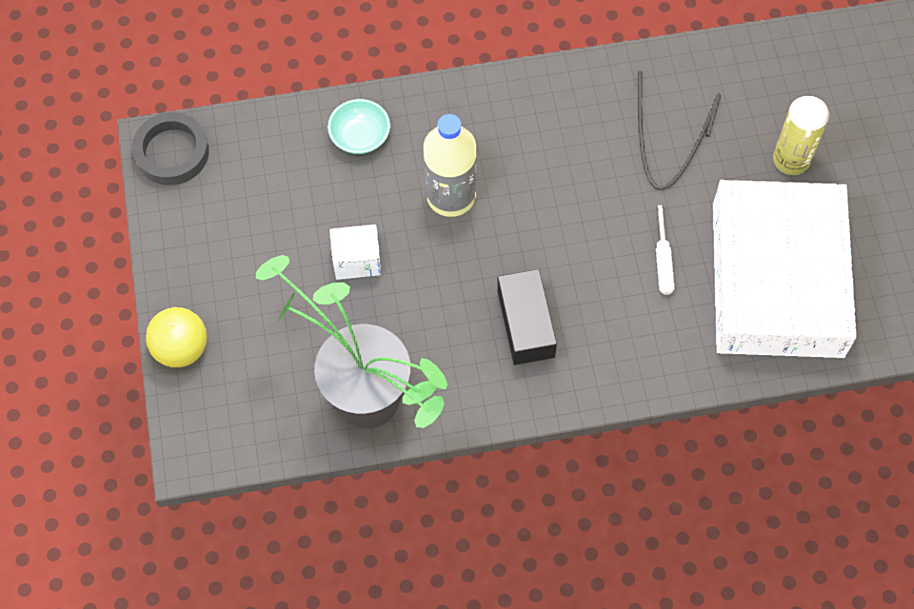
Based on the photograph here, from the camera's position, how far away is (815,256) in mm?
2086

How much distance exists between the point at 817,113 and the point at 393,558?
43.37 inches

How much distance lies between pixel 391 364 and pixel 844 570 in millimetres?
1104

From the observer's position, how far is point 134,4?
10.459ft

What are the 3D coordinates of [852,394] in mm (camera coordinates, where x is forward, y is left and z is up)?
(2833, -713, -162)

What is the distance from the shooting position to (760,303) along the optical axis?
2.059m

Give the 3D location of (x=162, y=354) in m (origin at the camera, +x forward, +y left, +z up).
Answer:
(2.054, 0.385, -0.065)

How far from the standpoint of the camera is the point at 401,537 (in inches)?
107.62

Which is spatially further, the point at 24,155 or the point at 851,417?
the point at 24,155

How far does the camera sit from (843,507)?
2747 mm

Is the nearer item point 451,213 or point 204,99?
point 451,213

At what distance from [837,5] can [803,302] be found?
130.3cm

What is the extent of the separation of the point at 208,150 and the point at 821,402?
4.045ft

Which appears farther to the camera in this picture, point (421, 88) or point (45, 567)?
point (45, 567)

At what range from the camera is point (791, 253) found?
208.8 centimetres

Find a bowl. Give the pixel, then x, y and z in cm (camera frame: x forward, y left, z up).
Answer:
(359, 127), at (225.0, 14.0, 25.4)

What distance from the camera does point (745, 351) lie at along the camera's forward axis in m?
2.097

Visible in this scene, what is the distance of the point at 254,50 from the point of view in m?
3.140
